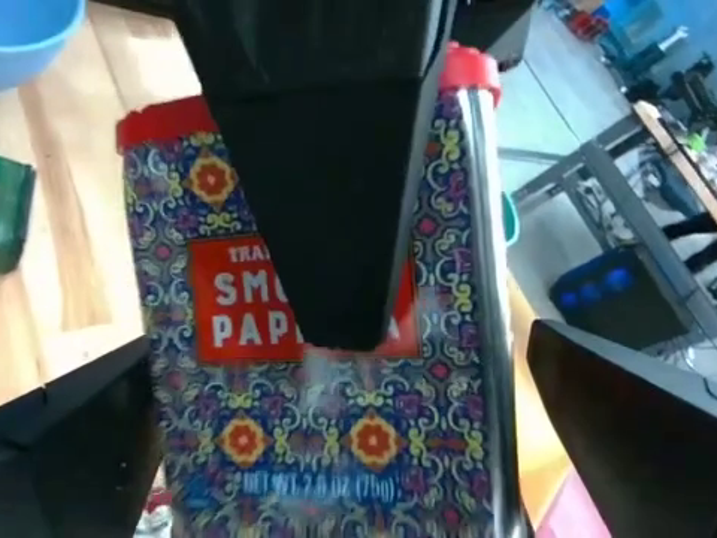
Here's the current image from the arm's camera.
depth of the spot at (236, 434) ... 8.3 centimetres
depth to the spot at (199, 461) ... 8.4 centimetres
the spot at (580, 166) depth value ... 311.6 centimetres
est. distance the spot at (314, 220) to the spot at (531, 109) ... 441.2 centimetres
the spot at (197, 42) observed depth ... 6.3 centimetres
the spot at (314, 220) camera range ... 6.7 centimetres
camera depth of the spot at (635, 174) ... 327.1 centimetres
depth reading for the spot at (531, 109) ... 404.9 centimetres
